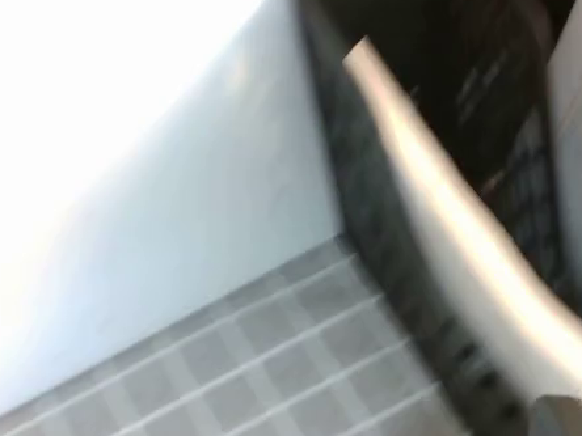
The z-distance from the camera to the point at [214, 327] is 636 mm.
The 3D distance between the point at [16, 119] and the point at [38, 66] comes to 36 mm.
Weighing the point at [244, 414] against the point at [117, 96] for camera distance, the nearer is the point at [117, 96].
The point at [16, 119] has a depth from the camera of 418 mm.
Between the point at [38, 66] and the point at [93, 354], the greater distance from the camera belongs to the point at [93, 354].
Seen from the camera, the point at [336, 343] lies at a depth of 613 mm.
